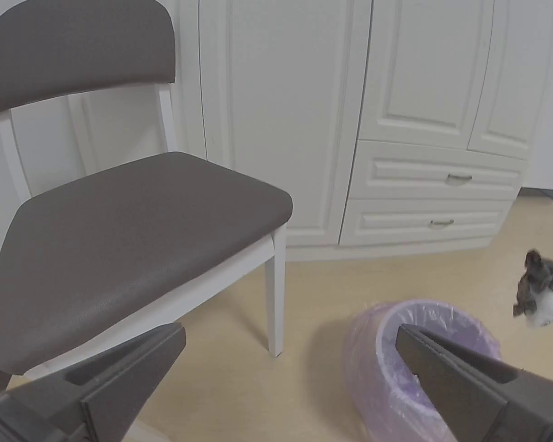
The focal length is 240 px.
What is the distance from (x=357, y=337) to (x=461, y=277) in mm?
653

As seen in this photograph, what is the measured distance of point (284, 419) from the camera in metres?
0.42

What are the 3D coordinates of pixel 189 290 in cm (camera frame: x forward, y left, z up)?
(25.3, 9.8, -7.9)

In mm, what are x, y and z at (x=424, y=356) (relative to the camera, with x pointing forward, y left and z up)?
(64, -49, -46)

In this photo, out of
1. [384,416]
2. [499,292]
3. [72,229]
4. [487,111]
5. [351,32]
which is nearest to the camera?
[72,229]

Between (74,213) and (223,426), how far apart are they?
19.31 inches

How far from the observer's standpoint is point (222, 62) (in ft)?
1.55

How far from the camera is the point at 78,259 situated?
202 mm

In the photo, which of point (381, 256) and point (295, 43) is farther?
point (381, 256)

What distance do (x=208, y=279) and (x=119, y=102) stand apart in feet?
1.76

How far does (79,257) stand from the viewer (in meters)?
0.20

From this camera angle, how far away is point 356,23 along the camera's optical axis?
42.5 cm

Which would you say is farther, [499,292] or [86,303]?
[499,292]

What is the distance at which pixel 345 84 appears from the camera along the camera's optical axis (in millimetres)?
511

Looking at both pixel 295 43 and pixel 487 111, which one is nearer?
pixel 295 43

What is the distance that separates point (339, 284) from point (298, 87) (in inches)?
23.72

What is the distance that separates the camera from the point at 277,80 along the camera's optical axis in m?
0.50

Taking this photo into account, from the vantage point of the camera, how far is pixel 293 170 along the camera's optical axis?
0.64m

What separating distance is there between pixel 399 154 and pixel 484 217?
548 millimetres

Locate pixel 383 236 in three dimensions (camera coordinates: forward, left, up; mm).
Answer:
(782, -376, -57)

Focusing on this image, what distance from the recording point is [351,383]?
14.14 inches

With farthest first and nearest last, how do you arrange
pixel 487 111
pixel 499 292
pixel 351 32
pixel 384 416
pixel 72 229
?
1. pixel 499 292
2. pixel 487 111
3. pixel 351 32
4. pixel 384 416
5. pixel 72 229

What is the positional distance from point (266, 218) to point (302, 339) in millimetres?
448
